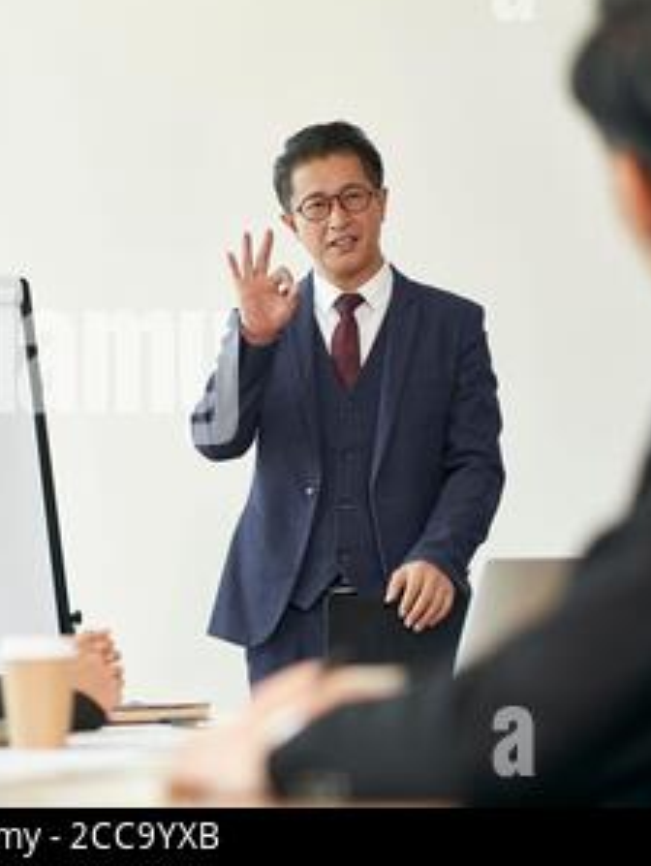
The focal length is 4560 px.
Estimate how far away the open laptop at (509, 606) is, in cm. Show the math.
Edge pixels: (461, 637), (575, 560)
Real span ≈ 15.3 cm
Span in the image = sqrt((575 - 461)^2 + (637 - 560)^2) = 138 px
Distance = focal length * real span / span in the image = 4560 * 15.3 / 138 = 505.6 cm
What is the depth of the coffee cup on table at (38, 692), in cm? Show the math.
Edge pixels: (38, 635), (38, 749)
Real span ≈ 12.9 cm
Span in the image = 749 - 635 = 114 px
Distance = focal length * real span / span in the image = 4560 * 12.9 / 114 = 516.0 cm
